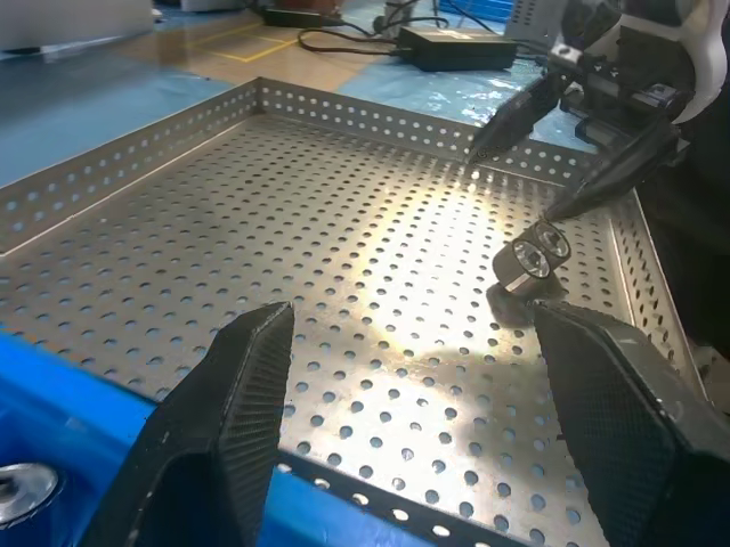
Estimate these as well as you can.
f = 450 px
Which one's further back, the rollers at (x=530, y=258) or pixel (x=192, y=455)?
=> rollers at (x=530, y=258)
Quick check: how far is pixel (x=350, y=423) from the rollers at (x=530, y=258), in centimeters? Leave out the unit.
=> 17.6
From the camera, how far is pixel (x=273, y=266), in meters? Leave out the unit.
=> 0.316
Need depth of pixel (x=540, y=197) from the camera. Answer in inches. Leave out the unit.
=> 17.1
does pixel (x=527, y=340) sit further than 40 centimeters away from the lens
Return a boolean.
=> false
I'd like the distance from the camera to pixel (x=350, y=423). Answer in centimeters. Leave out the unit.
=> 22.0
